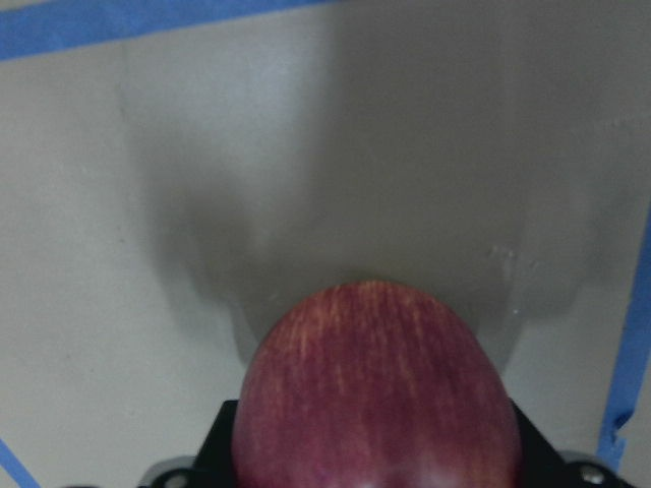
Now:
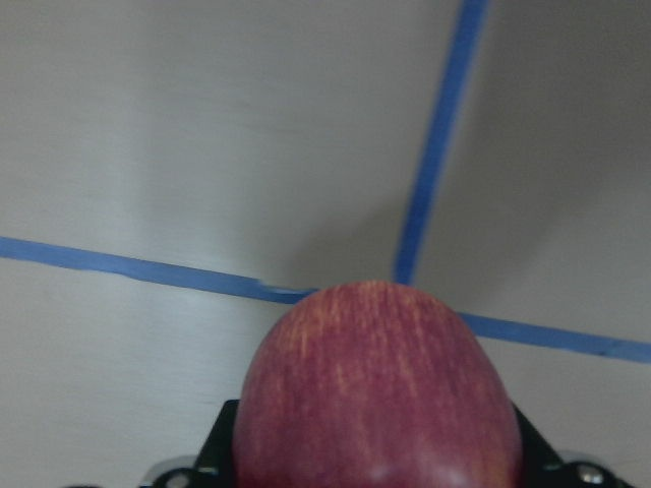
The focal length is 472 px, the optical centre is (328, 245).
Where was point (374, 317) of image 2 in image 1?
moved
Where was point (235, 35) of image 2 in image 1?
out of view
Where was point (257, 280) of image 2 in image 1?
out of view
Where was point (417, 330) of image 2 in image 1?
moved
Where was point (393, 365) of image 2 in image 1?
moved
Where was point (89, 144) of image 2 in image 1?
out of view
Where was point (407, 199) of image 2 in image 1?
out of view
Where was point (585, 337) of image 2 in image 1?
out of view
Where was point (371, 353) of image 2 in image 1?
moved
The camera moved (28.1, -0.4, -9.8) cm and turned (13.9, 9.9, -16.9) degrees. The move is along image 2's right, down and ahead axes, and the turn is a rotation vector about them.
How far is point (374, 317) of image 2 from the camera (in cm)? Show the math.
In image 1: it moved, so can't triangulate
Depth by eye ~ 12.5 cm
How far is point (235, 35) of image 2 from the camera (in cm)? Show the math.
In image 1: out of view, so can't triangulate
Depth by eye ~ 18.3 cm
